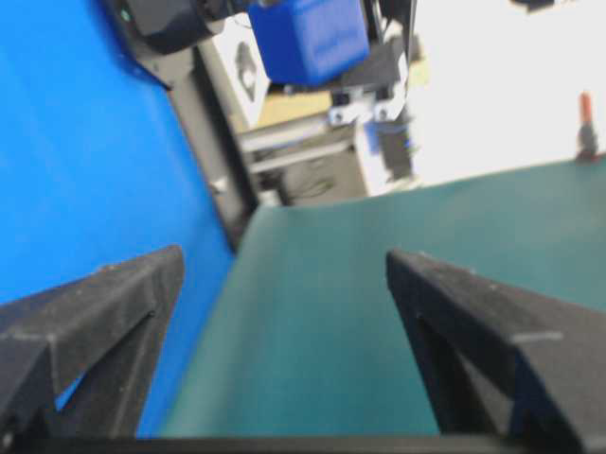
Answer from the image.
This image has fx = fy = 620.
Between the surface at (467, 64) and the surface at (244, 68), the greater distance from the camera belongs to the surface at (467, 64).
The distance from the camera to the surface at (61, 107) comes out to 0.57 m.
The surface at (554, 146) has a depth from the camera of 2.98 m.
The surface at (546, 38) has a depth from the camera of 2.81 m.
The range from the camera to the surface at (337, 164) is 3.20 m.
